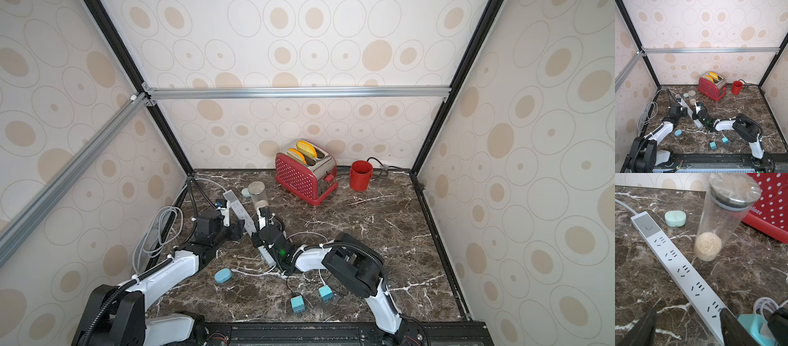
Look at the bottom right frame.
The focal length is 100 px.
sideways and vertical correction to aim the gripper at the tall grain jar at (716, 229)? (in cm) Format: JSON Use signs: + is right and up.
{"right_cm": 4.6, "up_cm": 5.3}
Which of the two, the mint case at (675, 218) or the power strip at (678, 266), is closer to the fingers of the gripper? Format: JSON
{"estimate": "power strip"}
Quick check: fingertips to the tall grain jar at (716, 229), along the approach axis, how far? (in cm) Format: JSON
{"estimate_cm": 9.7}
